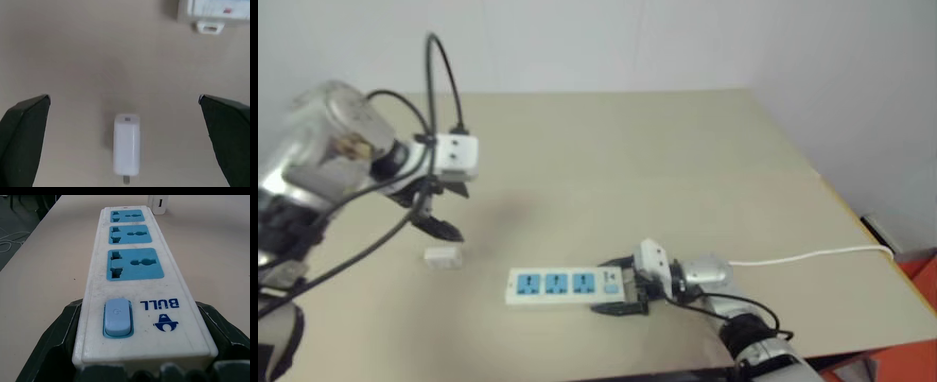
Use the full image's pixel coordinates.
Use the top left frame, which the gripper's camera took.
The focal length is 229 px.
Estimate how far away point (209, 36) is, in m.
0.191
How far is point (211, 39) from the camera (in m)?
0.191
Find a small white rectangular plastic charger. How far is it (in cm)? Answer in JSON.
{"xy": [127, 143], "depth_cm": 18.3}
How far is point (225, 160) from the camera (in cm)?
8.4
